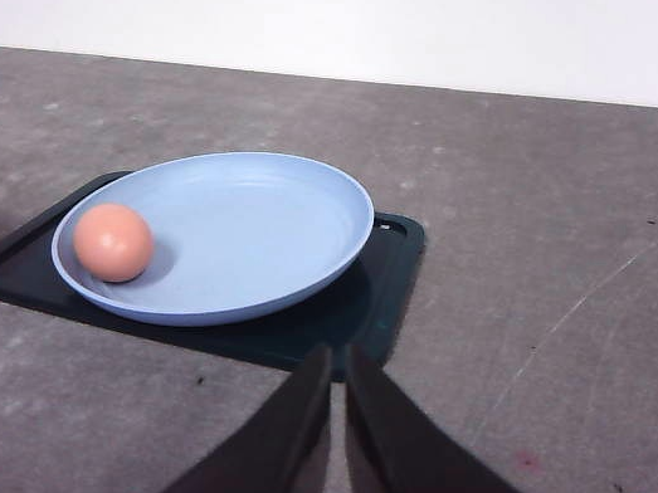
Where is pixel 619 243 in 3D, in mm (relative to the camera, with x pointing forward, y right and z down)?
(406, 207, -2)

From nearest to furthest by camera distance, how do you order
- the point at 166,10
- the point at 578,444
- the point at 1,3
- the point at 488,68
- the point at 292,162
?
the point at 578,444 < the point at 292,162 < the point at 488,68 < the point at 166,10 < the point at 1,3

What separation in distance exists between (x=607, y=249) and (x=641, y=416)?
153mm

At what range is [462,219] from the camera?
0.430 meters

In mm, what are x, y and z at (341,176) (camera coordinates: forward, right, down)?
(405, 9, -50)

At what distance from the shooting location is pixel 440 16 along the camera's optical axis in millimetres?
657

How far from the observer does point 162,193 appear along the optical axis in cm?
42.1

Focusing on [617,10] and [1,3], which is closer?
[617,10]

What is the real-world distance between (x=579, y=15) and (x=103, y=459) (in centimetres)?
63.0

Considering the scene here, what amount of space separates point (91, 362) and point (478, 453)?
198 millimetres

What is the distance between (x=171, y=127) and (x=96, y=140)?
73 mm

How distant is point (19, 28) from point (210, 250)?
64.0 centimetres

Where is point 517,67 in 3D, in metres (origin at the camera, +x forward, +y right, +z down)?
(0.666, 0.223, -0.212)

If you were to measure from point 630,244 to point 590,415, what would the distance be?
176 mm

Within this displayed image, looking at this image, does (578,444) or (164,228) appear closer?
(578,444)

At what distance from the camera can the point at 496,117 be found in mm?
619

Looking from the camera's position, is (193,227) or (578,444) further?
(193,227)

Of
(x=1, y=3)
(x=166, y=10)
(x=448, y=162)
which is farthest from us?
(x=1, y=3)

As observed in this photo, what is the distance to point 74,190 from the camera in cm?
46.1

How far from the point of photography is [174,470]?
0.248 metres

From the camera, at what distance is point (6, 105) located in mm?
625

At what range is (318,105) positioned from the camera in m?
0.642

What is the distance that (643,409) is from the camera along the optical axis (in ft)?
0.920
